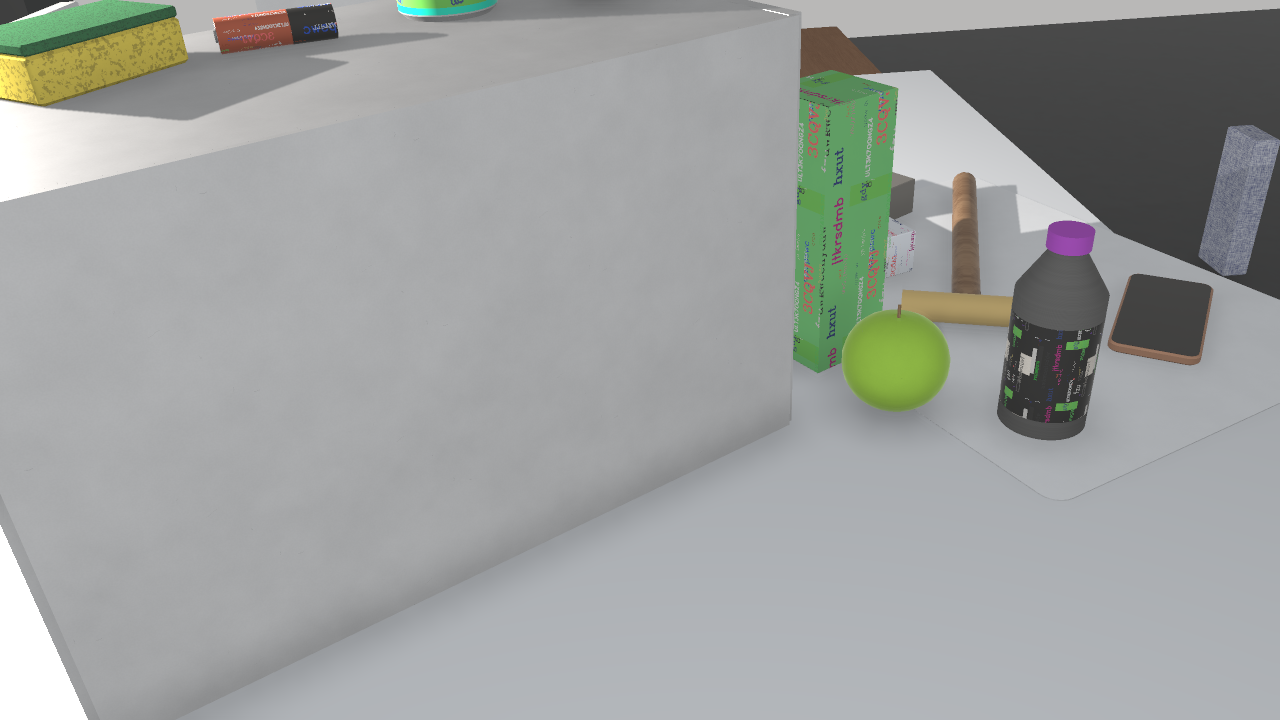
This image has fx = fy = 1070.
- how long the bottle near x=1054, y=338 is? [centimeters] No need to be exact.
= 16
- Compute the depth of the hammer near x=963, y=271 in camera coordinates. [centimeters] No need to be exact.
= 96
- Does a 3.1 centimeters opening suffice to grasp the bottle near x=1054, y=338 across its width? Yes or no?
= No
